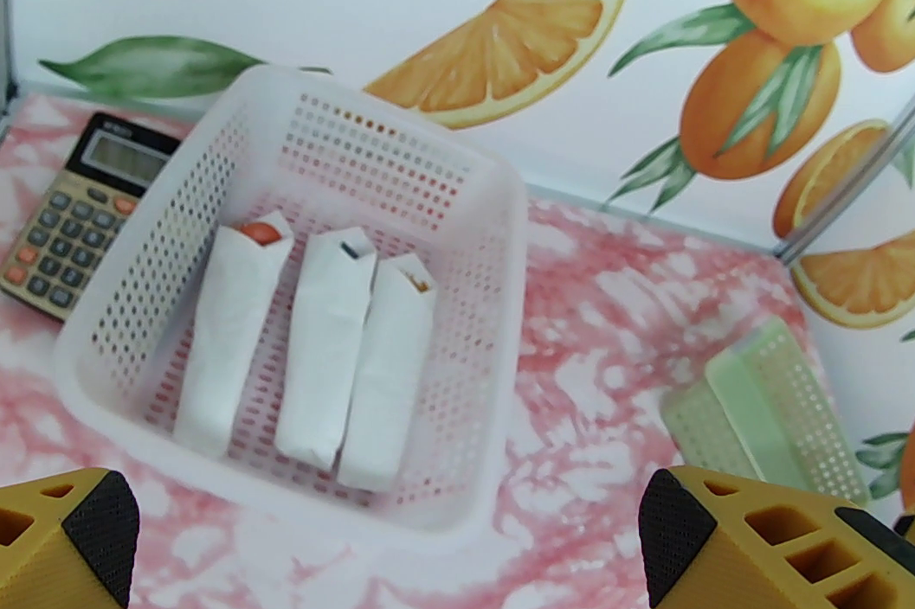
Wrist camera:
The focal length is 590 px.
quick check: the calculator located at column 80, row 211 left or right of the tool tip Left, no doubt.
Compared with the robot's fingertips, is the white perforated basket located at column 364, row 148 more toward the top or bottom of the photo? The white perforated basket located at column 364, row 148 is nearer the top of the photo than the robot's fingertips.
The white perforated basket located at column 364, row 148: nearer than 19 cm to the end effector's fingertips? No
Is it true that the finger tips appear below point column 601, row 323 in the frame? Yes.
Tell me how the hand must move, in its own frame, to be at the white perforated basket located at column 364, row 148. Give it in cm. Go 0.5 cm right, 9.6 cm down and 43.5 cm forward.
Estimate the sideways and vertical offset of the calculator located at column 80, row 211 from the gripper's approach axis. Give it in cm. Aligning the claw with the calculator located at column 80, row 211 in the tool frame takes 22.8 cm left and 10.3 cm down.
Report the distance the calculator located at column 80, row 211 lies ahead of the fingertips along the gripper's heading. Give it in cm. About 33.2 cm, forward only.
